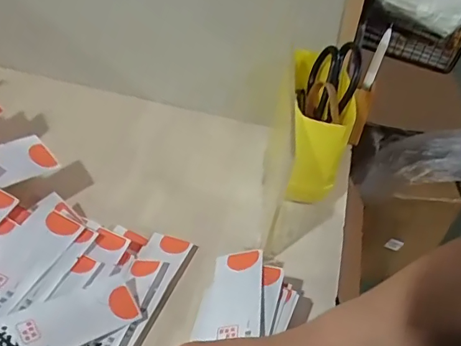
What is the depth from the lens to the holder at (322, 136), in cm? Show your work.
Edge pixels: (328, 55), (318, 201)
True span across the line of sight ≈ 17.4 cm
Span in pixels = √((328 - 318)² + (201 - 55)²) = 146 px
Focal length ≈ 480 px
Distance from the camera = focal length · true span / span in pixels = 480 · 17.4 / 146 = 57.2 cm
